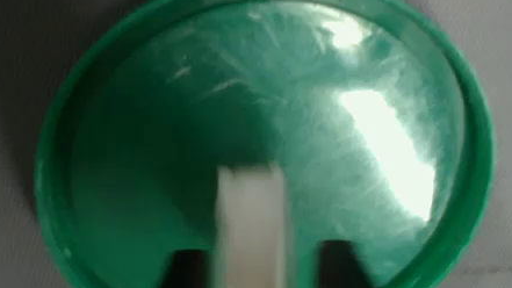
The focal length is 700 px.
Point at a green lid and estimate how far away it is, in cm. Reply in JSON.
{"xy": [341, 87], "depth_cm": 12.5}
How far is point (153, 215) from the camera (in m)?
0.13
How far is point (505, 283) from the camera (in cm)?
14.7
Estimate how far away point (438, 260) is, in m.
0.14
